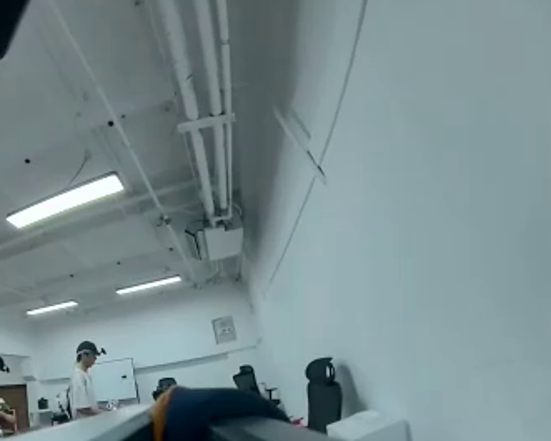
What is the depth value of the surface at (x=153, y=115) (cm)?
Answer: Its depth is about 232.9 centimeters.
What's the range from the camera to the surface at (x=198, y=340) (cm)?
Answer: Its depth is about 433.1 centimeters.
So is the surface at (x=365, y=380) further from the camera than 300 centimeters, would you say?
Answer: Nope
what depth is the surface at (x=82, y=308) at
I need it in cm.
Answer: Depth: 390.5 centimeters.
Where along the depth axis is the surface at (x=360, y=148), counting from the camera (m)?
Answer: That's 1.128 meters.
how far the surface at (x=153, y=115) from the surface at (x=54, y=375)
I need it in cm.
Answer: Roughly 550.4 centimeters.
